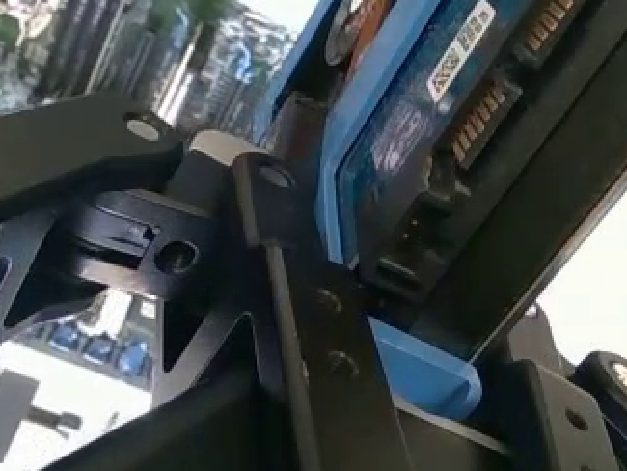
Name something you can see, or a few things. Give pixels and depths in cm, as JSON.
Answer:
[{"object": "disk", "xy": [558, 29], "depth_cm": 8.9}]

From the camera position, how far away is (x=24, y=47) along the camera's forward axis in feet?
1.554

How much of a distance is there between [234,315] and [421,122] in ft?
0.122

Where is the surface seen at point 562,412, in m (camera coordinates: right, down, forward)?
(0.031, 0.022, 0.095)

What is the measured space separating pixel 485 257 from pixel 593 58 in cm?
2.9

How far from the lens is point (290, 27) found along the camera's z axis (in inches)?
18.26

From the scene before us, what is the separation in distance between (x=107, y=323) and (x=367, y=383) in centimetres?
39.1

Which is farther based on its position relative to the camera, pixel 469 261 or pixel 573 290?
pixel 573 290

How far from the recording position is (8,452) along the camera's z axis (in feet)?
2.171

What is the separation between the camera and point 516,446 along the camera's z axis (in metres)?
0.094

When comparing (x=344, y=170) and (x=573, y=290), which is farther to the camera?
(x=573, y=290)

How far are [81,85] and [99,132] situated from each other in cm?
41.2

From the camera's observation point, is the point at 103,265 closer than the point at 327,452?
No

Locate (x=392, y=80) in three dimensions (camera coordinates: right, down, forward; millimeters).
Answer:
(13, -25, 120)

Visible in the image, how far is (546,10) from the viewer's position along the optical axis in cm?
9.0

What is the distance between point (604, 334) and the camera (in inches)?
24.32

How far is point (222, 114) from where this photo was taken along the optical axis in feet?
1.623

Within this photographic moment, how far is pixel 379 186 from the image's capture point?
11.0cm
